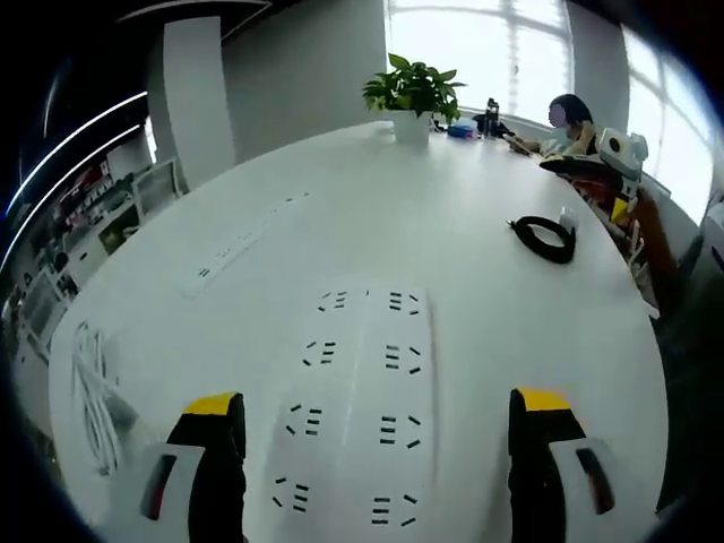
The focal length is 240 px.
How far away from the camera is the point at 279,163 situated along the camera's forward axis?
615 millimetres

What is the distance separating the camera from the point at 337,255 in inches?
10.30

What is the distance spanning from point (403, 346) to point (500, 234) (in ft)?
0.733

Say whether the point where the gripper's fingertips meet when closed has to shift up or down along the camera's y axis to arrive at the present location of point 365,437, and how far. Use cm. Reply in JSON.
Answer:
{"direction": "down", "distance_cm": 3.9}

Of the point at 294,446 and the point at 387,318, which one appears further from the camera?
the point at 387,318

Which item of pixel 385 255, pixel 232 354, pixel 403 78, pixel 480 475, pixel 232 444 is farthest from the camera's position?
pixel 403 78

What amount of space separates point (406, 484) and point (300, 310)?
16.0cm

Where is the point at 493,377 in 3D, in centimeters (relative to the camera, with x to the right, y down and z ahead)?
(8.9, 6.9, 15.0)

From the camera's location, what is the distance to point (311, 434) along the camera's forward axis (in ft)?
0.389

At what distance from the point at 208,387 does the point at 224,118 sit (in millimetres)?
3074

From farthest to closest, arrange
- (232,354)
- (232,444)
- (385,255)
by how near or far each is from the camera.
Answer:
1. (385,255)
2. (232,354)
3. (232,444)

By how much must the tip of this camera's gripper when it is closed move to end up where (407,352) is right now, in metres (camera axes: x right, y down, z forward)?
(0.027, -0.003, 0.034)

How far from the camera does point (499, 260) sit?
24.5cm

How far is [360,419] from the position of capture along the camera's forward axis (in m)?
0.128

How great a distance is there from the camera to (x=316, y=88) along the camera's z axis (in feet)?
6.184

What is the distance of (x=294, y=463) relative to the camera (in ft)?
0.343

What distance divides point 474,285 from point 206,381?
0.257 m

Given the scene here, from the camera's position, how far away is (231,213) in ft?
1.245

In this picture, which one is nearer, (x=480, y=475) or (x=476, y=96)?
(x=480, y=475)

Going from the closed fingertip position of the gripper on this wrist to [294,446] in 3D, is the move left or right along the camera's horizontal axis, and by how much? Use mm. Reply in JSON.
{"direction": "left", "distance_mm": 43}

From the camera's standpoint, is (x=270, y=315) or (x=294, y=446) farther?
(x=270, y=315)

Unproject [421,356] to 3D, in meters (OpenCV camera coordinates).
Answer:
(0.034, 0.050, 0.157)

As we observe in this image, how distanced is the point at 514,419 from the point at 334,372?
11.2cm

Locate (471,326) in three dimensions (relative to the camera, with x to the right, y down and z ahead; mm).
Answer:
(82, 35, 184)

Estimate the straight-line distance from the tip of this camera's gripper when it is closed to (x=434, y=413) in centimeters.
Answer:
5.5

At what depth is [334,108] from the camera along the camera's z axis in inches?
78.46

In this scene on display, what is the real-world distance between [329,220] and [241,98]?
122.10 inches
